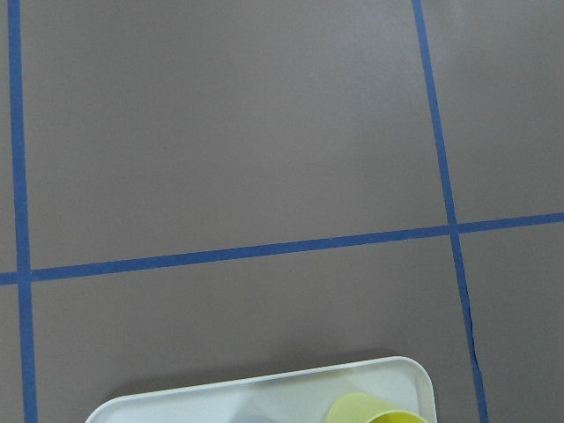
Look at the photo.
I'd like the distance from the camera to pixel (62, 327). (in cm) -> Approximately 34.2 centimeters.
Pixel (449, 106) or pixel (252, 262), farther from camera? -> Looks like pixel (449, 106).
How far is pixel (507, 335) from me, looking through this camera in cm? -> Estimated at 41.8 centimeters.
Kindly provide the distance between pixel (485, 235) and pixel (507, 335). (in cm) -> It's about 10.3 centimeters.
